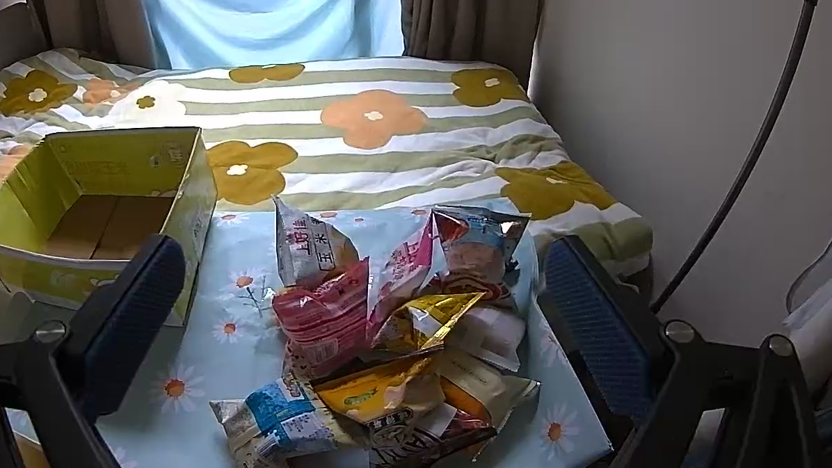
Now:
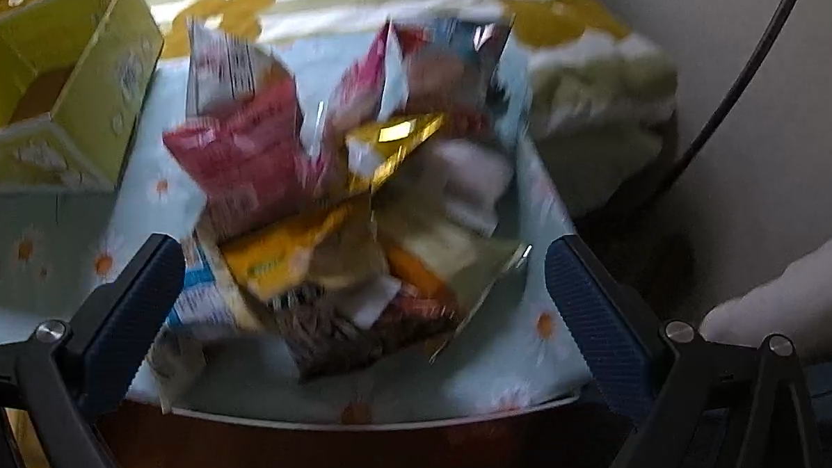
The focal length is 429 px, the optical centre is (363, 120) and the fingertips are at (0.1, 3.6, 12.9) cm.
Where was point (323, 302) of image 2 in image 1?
[410, 421]
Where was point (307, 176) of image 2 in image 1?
[368, 329]
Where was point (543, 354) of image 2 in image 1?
[554, 451]
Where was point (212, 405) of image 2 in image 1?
out of view
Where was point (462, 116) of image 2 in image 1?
[490, 287]
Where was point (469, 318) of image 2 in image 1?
[498, 431]
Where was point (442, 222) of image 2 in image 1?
[480, 365]
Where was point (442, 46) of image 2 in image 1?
[477, 235]
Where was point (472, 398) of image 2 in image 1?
out of view
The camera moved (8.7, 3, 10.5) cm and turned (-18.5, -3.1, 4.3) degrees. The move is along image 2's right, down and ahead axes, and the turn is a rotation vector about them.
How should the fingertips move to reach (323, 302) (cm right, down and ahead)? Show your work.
Match in image 1: (410, 421)
Lens distortion: too large to triangulate
Estimated depth ≈ 22.2 cm
Right of the camera ≈ -2.3 cm
Down from the camera ≈ 10.1 cm
From the fingertips = (right, down, depth) − fingertips = (-2.3, 10.1, 22.2) − (0.1, 3.6, 12.9) = (-2.4, 6.5, 9.3) cm
Between the fingers? no
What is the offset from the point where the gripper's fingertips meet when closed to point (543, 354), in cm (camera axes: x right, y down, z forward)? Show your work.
Match in image 1: (554, 451)
Lens distortion: too large to triangulate
Estimated depth ≈ 24.1 cm
Right of the camera ≈ 12.2 cm
Down from the camera ≈ 15.9 cm
From the fingertips = (right, down, depth) − fingertips = (12.2, 15.9, 24.1) − (0.1, 3.6, 12.9) = (12.1, 12.3, 11.2) cm
Between the fingers? no
